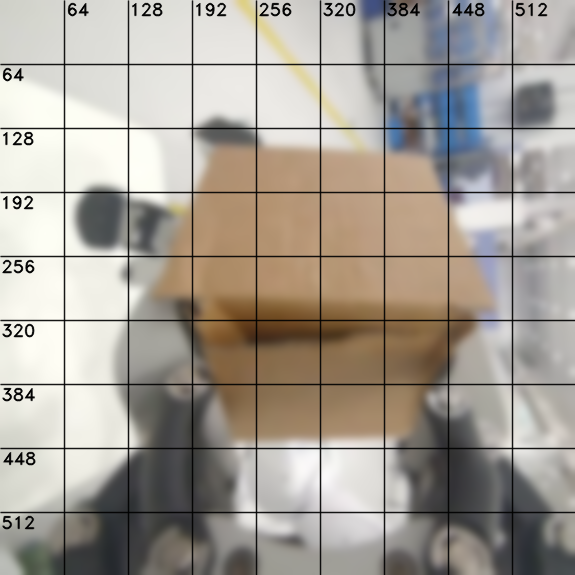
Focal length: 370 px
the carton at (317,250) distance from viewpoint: 10.3 centimetres
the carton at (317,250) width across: 8.7 centimetres
